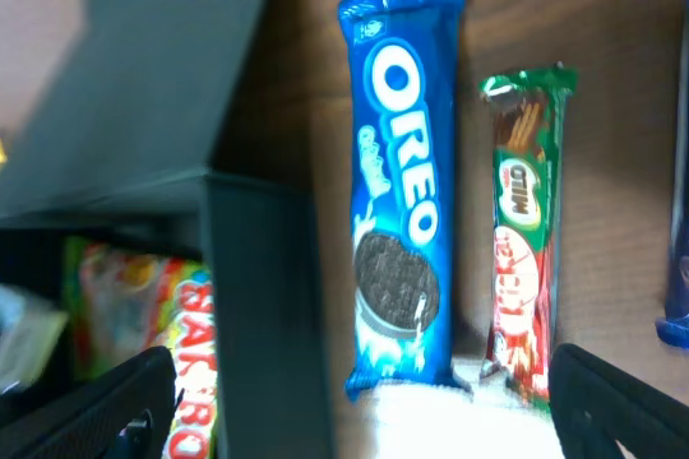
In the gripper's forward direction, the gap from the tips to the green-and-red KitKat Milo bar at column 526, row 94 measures 4.1 inches.
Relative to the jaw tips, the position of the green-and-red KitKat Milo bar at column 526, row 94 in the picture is higher.
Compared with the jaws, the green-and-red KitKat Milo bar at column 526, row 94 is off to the right.
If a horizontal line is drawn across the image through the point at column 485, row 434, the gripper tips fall above it.
